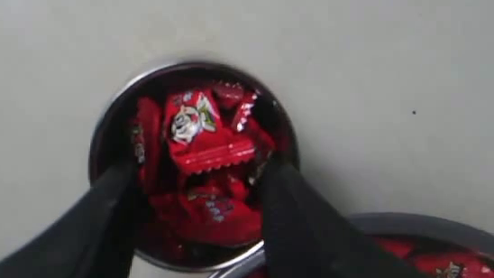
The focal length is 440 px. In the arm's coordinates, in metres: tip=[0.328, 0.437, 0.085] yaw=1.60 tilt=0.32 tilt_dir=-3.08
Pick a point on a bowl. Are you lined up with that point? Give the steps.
Bowl: pixel (110, 143)
Spot straight below the gripper: (202, 170)
Gap right in the image ≈ -0.030 m
Gap up in the image ≈ 0.009 m
Image right, in the arm's axes = (cos(yaw), sin(yaw)) = (cos(1.60), sin(1.60)) = (-0.029, 1.000)
Image up, in the arm's axes = (-sin(yaw), cos(yaw)) = (-1.000, -0.029)
Move = gap right × image right + gap up × image up = -0.030 × (-0.029, 1.000) + 0.009 × (-1.000, -0.029) = (-0.008, -0.030) m
Target = tip + move = (0.328, 0.437) + (-0.008, -0.030) = (0.320, 0.407) m
Length of the move = √((-0.008)² + (-0.030)²) = 0.031 m
Lined up (within 0.02 m)? 0.031 ≥ 0.02, so no
